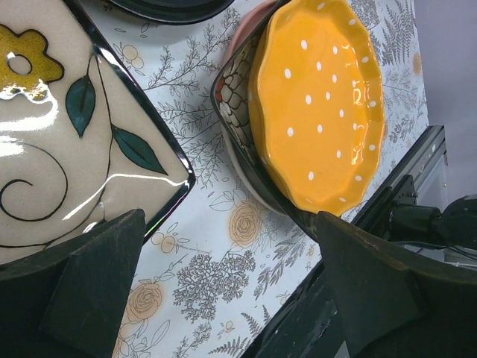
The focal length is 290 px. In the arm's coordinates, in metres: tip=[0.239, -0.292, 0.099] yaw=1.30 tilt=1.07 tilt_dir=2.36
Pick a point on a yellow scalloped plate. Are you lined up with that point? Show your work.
Yellow scalloped plate: pixel (317, 111)
Spot straight below the gripper: (156, 206)
Gap right in the image ~ 0.132 m
Gap up in the image ~ 0.080 m
Image right, in the arm's axes = (cos(yaw), sin(yaw)) = (cos(1.30), sin(1.30)) = (0.267, 0.964)
Image up, in the arm's axes = (-sin(yaw), cos(yaw)) = (-0.964, 0.267)
Move = gap right * image right + gap up * image up = 0.132 * (0.267, 0.964) + 0.080 * (-0.964, 0.267) = (-0.042, 0.149) m
Goal = tip + move = (0.239, -0.292) + (-0.042, 0.149) = (0.197, -0.143) m
Distance to move = sqrt((-0.042)**2 + 0.149**2) = 0.155 m
Lined up (within 0.02 m)? 0.155 >= 0.02, so no
